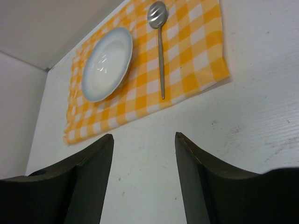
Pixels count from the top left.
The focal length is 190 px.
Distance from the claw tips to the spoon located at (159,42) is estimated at 10 inches.
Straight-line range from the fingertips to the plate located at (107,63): 14 inches.
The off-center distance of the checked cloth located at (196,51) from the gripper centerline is 3 inches to the right.
